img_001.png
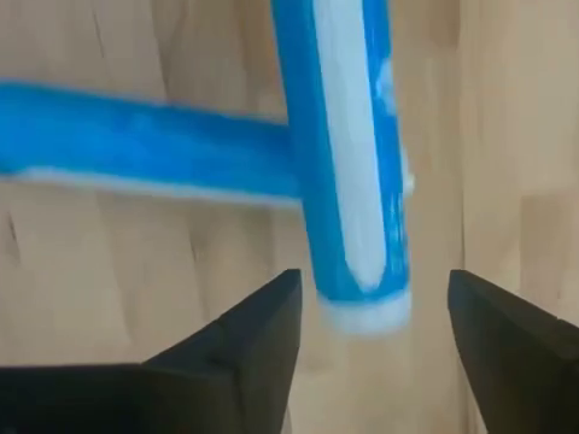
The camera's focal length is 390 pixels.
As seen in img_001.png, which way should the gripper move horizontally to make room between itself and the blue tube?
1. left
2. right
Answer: 2
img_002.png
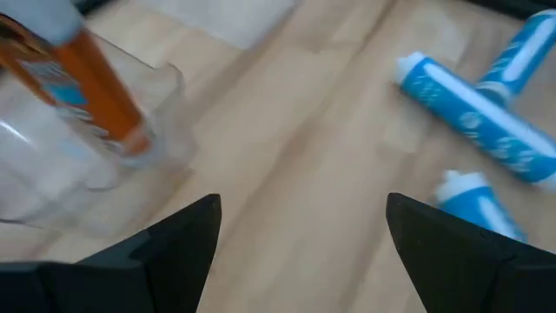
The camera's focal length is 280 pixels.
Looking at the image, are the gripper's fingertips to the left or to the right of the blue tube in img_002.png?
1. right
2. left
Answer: 2
